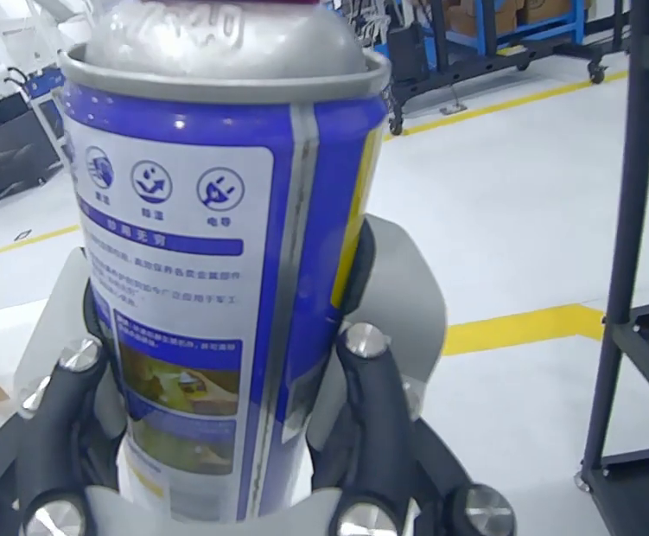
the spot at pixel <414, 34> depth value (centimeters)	227.5
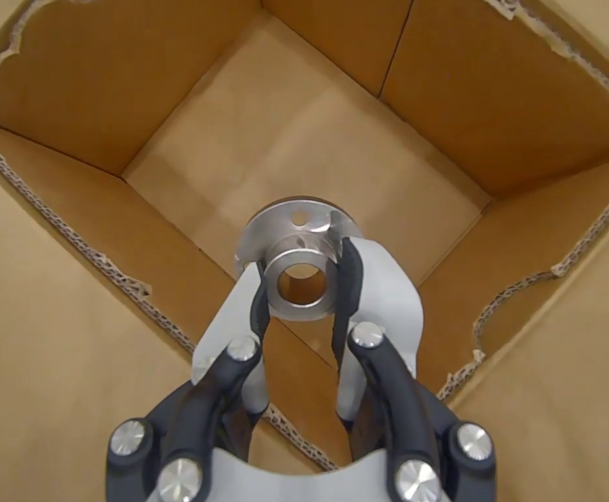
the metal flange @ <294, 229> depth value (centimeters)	13.1
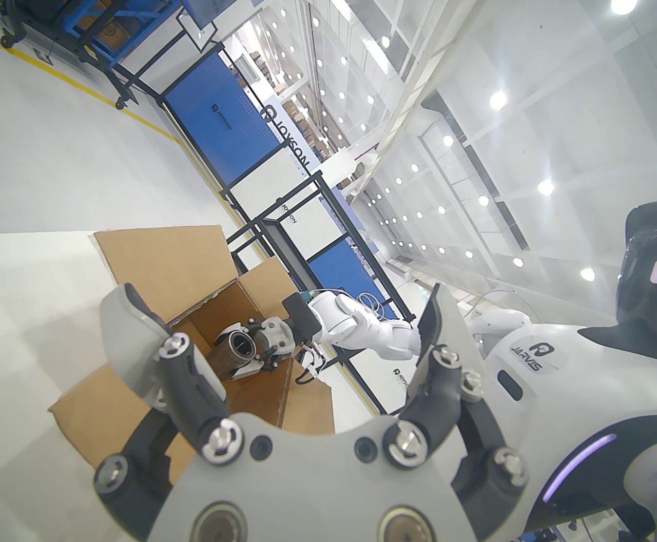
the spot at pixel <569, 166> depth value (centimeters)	352.1
